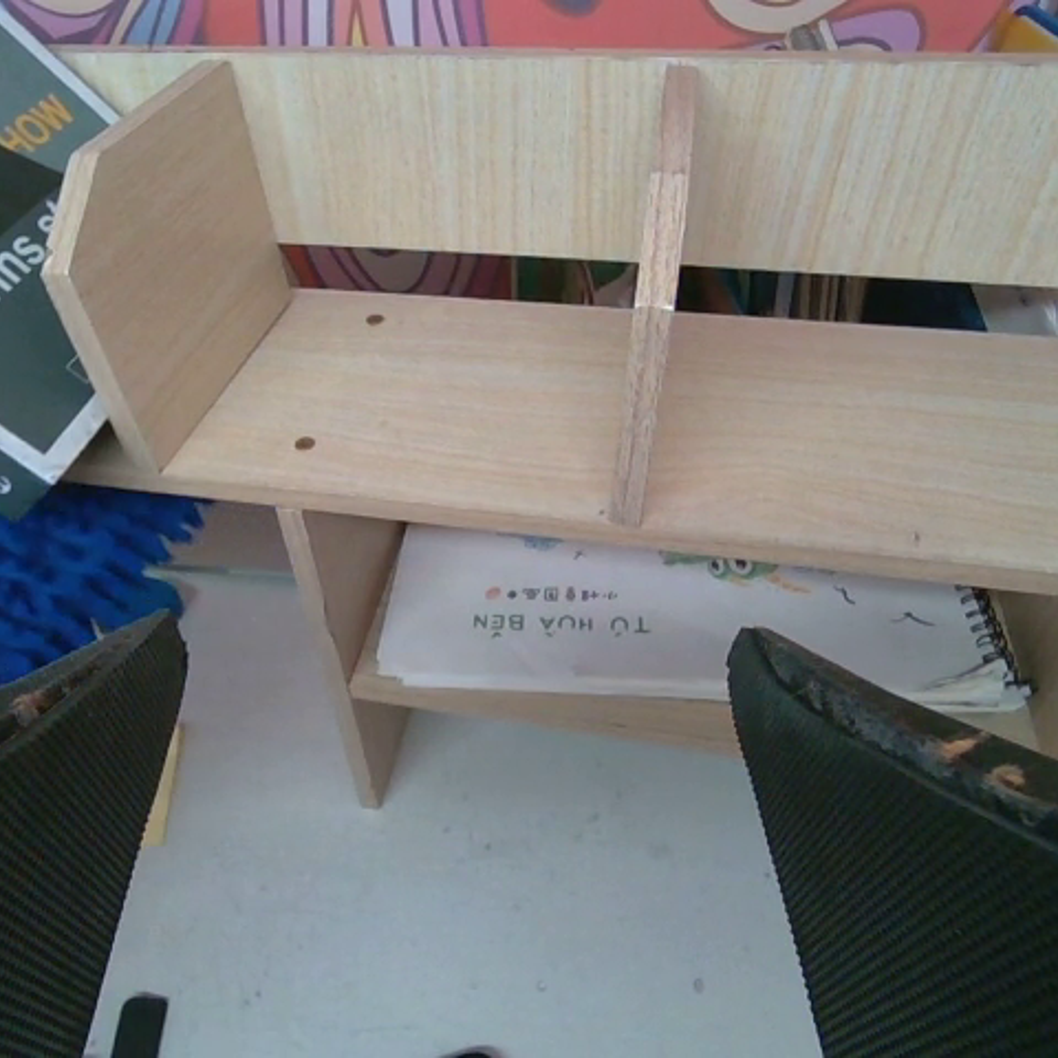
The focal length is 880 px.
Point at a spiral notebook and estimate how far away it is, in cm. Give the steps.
Position in the image: (490, 611)
Endpoints: (389, 603), (1012, 665)
Span in pixels = √((1012 − 389)² + (665 − 603)²) = 626 px
Physical span ≈ 28.6 cm
Depth = focal length × physical span ÷ span in pixels = 880 × 28.6 ÷ 626 = 40.2 cm
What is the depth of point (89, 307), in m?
0.293
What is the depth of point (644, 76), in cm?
32.7
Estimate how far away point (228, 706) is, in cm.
56.5
